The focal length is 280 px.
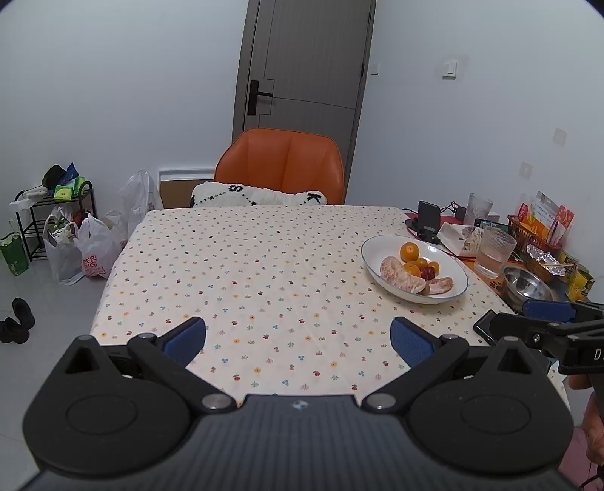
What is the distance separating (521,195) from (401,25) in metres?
1.28

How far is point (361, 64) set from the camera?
64.36 inches

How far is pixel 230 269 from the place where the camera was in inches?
17.80

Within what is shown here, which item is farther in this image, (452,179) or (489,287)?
(452,179)

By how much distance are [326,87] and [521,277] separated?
67.11 inches

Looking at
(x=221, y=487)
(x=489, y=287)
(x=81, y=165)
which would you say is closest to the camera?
(x=221, y=487)

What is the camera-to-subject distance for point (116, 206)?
5.385 feet

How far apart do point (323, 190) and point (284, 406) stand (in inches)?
36.82

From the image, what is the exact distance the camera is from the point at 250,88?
5.073 feet

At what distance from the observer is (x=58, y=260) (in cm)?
121.5

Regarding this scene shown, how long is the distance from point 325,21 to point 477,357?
81.63 inches

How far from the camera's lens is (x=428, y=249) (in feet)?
1.75

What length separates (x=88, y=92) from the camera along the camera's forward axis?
46.66 inches

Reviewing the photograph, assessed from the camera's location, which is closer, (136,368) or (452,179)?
(136,368)

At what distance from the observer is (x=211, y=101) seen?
1.53 meters

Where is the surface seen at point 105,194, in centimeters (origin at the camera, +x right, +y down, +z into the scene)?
(-133.9, -40.1, 156.8)

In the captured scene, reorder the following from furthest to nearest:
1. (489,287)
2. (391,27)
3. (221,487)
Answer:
(391,27) > (489,287) > (221,487)

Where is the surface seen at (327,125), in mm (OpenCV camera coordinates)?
(193, -891, 1822)

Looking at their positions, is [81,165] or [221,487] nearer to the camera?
[221,487]

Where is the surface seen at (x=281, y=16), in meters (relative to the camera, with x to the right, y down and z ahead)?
(-0.120, -1.514, 1.323)

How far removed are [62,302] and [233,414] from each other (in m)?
1.78

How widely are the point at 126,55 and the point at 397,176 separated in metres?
1.85

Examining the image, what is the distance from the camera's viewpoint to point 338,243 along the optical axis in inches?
22.70
